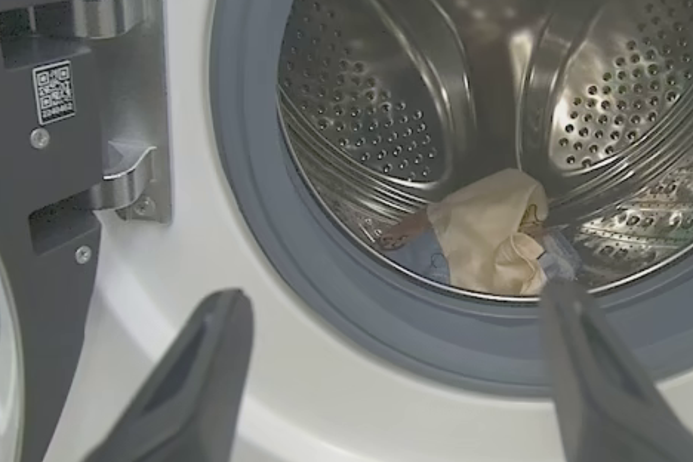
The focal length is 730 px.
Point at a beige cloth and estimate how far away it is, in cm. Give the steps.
Position in the image: (479, 218)
Edges: (436, 232), (538, 232)
Apparent span = 538 - 436 = 102 px
Actual span ~ 7.5 cm
Depth = focal length * actual span / apparent span = 730 * 7.5 / 102 = 53.7 cm
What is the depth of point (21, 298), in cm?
26.8
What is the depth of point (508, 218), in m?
0.538
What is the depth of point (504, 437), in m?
0.418
